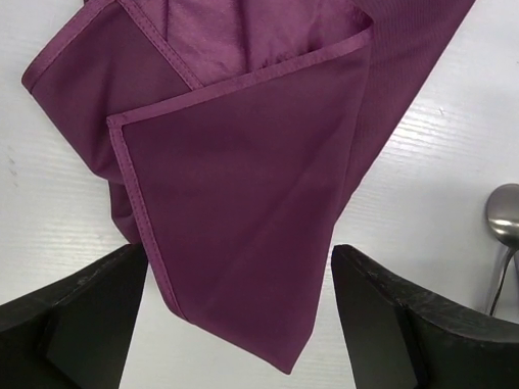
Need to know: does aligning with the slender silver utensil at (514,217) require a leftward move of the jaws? No
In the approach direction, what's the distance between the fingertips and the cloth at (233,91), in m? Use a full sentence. Along the tool axis, the cloth at (233,91) sits beyond the tool tip by 0.133 m.
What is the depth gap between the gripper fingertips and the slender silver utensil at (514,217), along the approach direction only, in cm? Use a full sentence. The forward distance from the fingertips along the gripper's axis to the slender silver utensil at (514,217) is 11.5 cm.
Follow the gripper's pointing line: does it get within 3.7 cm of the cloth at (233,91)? Yes
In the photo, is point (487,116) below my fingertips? No.
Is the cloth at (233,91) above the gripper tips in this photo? Yes.
